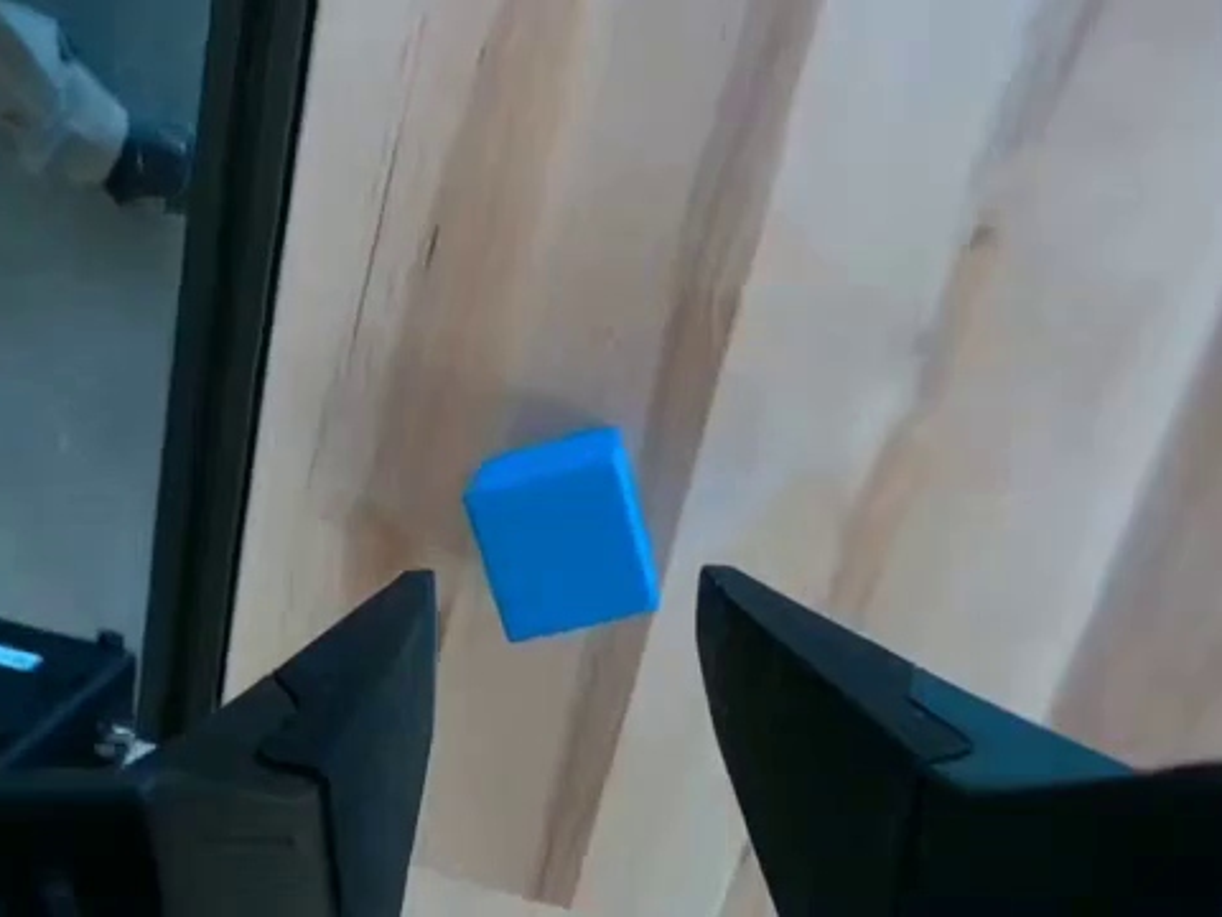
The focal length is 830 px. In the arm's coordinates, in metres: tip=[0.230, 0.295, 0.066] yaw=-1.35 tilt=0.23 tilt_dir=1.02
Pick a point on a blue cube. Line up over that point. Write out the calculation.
Blue cube: at (563, 531)
Going straight down, the gripper lands at: (595, 515)
Gap right in the picture ~ -0.005 m
Gap up in the picture ~ -0.004 m
Picture right, in the arm's axes = (cos(yaw), sin(yaw)) = (cos(-1.35), sin(-1.35)) = (0.219, -0.976)
Picture up, in the arm's axes = (-sin(yaw), cos(yaw)) = (0.976, 0.219)
Move = gap right * picture right + gap up * picture up = -0.005 * (0.219, -0.976) + (-0.004) * (0.976, 0.219) = (-0.005, 0.004) m
New position = tip + move = (0.230, 0.295) + (-0.005, 0.004) = (0.225, 0.299) m
Distance to move = sqrt((-0.005)**2 + 0.004**2) = 0.006 m
Lined up to begin with (within 0.02 m)? 0.006 < 0.02, so yes
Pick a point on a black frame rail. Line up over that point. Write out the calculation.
Black frame rail: at (240, 383)
Going straight down, the gripper lands at: (595, 515)
Gap right in the picture ~ -0.082 m
Gap up in the picture ~ 0.019 m
Picture right, in the arm's axes = (cos(yaw), sin(yaw)) = (cos(-1.35), sin(-1.35)) = (0.219, -0.976)
Picture up, in the arm's axes = (-sin(yaw), cos(yaw)) = (0.976, 0.219)
Move = gap right * picture right + gap up * picture up = -0.082 * (0.219, -0.976) + 0.019 * (0.976, 0.219) = (0.001, 0.084) m
New position = tip + move = (0.230, 0.295) + (0.001, 0.084) = (0.231, 0.379) m
Distance to move = sqrt(0.001**2 + 0.084**2) = 0.084 m
Lined up to begin with (within 0.02 m)? 0.084 >= 0.02, so no
